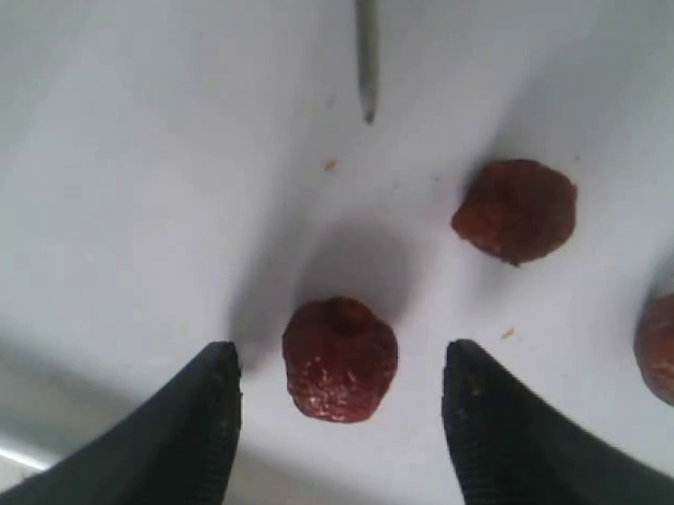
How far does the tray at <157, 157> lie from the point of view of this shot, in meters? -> 0.114
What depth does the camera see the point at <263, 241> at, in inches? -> 4.9
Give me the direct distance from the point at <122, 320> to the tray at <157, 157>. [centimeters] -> 3.8
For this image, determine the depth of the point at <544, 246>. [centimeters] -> 11.8
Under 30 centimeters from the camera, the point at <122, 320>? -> yep
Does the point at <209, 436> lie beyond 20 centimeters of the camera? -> nope
